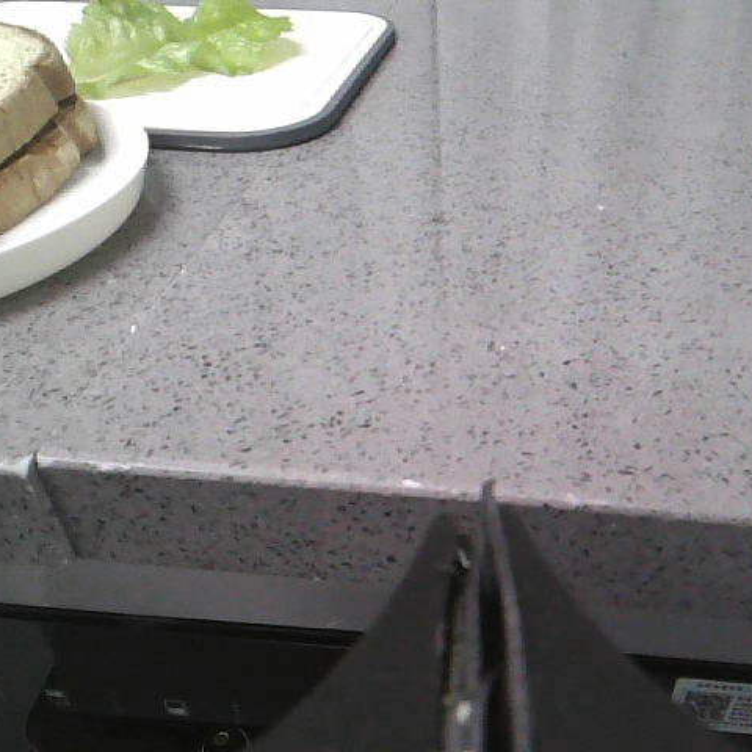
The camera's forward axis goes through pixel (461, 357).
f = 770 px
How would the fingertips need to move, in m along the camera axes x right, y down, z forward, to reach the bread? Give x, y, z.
(-0.165, -0.118, 0.176)
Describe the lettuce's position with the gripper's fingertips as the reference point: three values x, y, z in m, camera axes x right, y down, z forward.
(-0.183, -0.202, 0.299)
